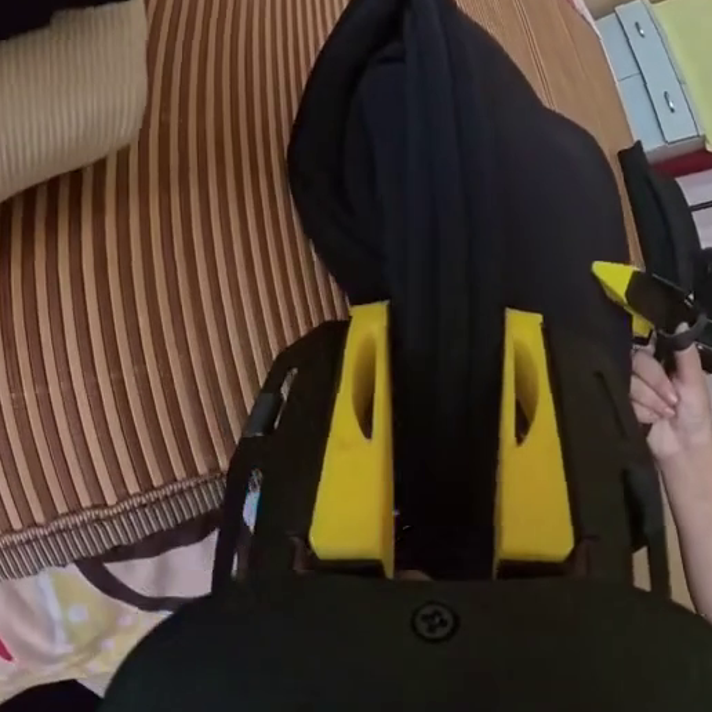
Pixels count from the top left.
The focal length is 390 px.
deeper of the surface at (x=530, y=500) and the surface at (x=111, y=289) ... The surface at (x=111, y=289)
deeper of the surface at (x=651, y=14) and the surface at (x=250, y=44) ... The surface at (x=651, y=14)
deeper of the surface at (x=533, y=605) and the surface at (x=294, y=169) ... The surface at (x=294, y=169)
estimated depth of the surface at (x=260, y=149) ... 6.6 in
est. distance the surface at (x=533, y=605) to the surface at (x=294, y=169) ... 6.9 in
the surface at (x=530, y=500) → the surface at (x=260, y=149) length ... 7.0 in
